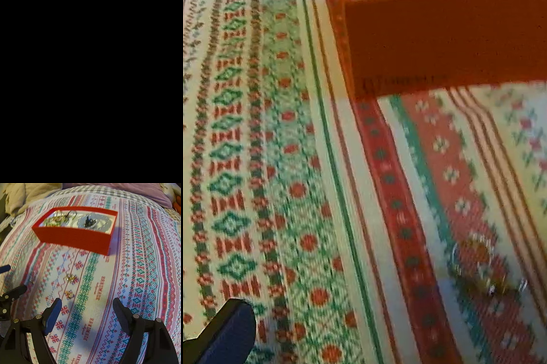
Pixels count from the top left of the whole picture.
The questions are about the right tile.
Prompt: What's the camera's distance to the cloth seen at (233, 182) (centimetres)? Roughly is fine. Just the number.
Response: 15

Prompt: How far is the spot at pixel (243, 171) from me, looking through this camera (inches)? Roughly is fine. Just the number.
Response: 6

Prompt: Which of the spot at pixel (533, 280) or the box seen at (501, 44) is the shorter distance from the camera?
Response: spot at pixel (533, 280)

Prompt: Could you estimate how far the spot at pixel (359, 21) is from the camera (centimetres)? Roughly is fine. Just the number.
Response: 13

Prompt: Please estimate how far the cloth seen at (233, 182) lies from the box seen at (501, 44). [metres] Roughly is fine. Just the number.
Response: 0.14

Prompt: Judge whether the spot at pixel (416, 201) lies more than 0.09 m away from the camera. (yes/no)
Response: Yes.

